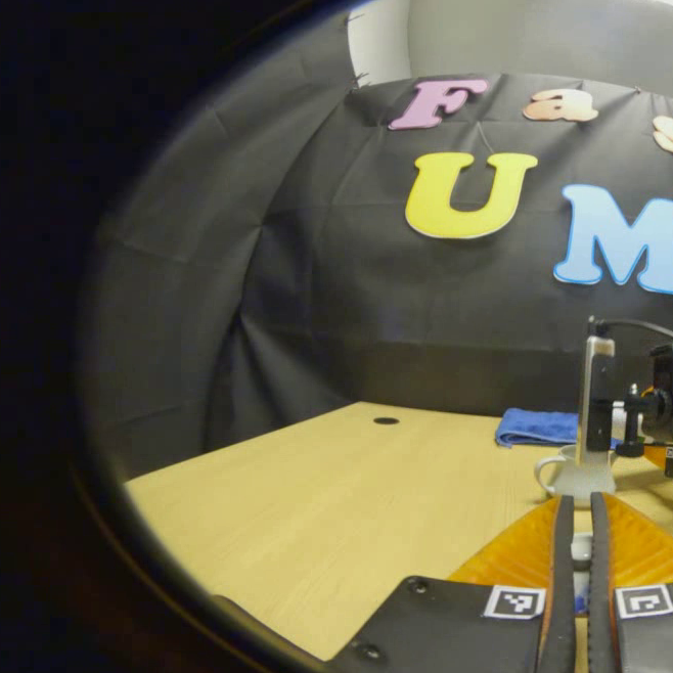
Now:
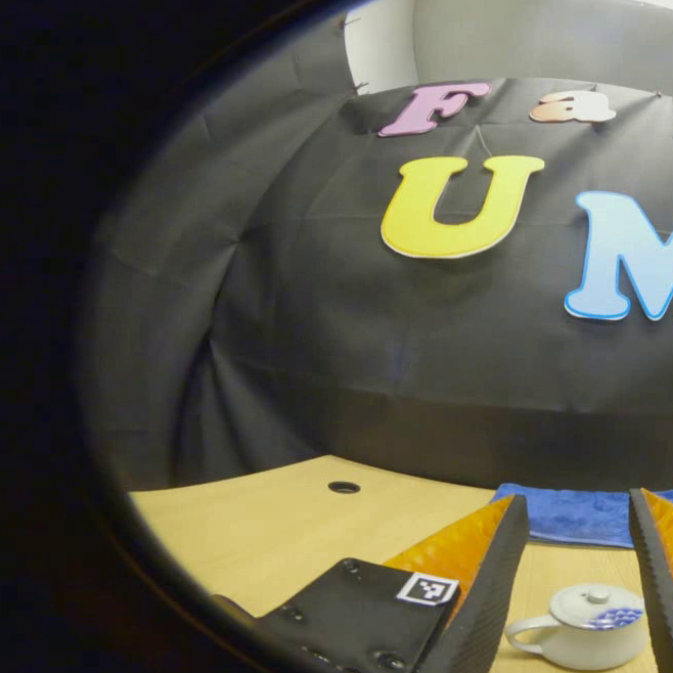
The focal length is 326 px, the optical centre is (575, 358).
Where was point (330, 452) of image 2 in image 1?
[361, 399]
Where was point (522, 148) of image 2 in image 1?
[517, 145]
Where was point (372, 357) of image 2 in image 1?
[404, 316]
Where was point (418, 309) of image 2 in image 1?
[441, 278]
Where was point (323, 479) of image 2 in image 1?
[363, 418]
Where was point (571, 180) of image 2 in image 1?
[558, 173]
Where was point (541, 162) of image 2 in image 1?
[535, 159]
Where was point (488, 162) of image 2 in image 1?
[491, 158]
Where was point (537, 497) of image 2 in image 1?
[534, 416]
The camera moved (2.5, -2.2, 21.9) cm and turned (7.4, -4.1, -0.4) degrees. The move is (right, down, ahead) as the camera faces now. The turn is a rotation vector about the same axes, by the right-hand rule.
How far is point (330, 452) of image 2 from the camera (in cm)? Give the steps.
Same point in image 1: (361, 399)
Lens distortion: too large to triangulate
Depth: about 55.8 cm
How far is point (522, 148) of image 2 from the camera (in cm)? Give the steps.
Same point in image 1: (517, 145)
Lens distortion: too large to triangulate
Depth: about 66.7 cm
